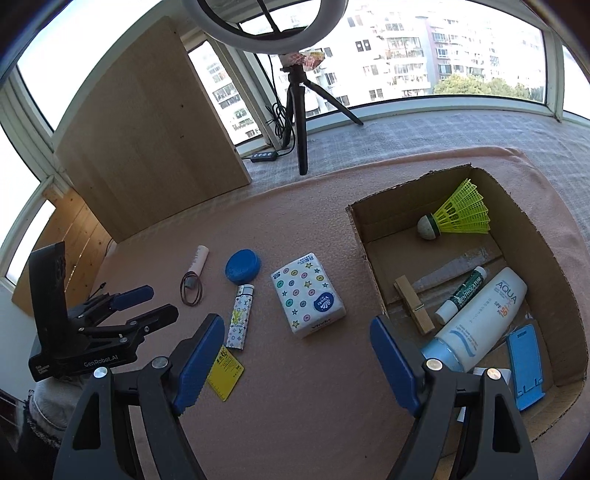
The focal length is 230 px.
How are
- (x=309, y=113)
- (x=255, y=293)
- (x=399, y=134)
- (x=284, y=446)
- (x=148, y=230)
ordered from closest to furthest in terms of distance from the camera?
(x=284, y=446), (x=255, y=293), (x=399, y=134), (x=309, y=113), (x=148, y=230)

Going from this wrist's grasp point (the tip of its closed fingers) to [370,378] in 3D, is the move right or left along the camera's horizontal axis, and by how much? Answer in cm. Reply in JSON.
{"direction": "right", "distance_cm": 6.7}

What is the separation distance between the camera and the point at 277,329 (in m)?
0.24

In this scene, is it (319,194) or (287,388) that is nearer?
(287,388)

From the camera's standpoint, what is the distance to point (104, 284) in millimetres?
490

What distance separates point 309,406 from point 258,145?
0.53 m

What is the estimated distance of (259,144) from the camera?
495 mm

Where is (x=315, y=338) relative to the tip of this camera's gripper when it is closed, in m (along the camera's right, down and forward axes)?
(0.019, 0.046, 0.092)

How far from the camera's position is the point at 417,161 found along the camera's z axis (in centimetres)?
30.1

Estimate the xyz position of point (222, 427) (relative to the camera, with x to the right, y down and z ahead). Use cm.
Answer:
(-8.3, 19.2, 19.4)

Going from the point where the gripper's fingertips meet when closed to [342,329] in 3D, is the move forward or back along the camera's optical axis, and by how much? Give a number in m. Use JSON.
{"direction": "forward", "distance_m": 0.087}

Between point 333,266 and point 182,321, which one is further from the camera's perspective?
point 182,321

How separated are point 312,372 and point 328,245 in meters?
0.15

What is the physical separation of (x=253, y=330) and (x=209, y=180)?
0.33 m

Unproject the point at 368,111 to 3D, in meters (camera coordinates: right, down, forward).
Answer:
(0.163, -0.327, 0.421)

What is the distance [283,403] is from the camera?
0.19 metres

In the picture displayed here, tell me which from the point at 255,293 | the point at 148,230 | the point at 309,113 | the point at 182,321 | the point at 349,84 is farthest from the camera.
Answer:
the point at 148,230

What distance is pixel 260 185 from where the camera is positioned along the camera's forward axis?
417 millimetres

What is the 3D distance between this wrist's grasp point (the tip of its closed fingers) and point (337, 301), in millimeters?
88

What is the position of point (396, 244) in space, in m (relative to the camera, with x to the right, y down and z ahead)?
(0.112, -0.014, 0.238)

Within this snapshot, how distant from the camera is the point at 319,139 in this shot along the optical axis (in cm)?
44.1

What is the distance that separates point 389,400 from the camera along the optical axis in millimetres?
161

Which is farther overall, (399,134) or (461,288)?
(399,134)

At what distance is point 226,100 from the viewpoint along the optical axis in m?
0.41

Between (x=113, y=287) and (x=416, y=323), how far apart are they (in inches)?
25.90

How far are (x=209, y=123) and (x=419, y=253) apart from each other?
39.6cm

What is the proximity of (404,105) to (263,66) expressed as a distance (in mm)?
321
